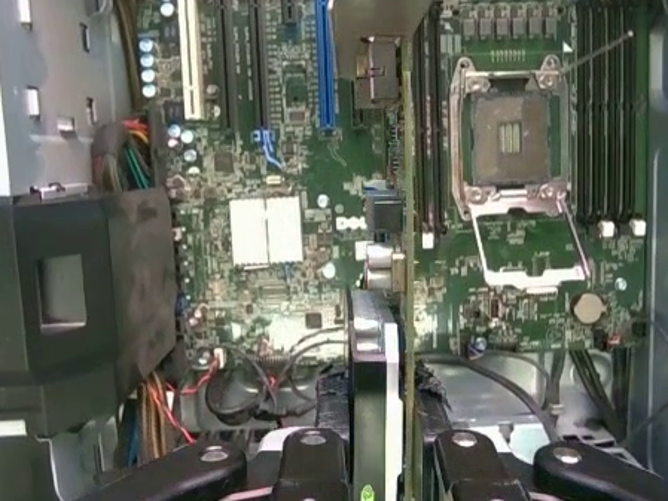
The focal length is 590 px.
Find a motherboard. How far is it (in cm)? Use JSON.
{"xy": [524, 66], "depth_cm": 37.0}
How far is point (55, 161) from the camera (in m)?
0.265
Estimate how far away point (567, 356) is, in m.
0.408
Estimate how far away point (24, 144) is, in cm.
23.8
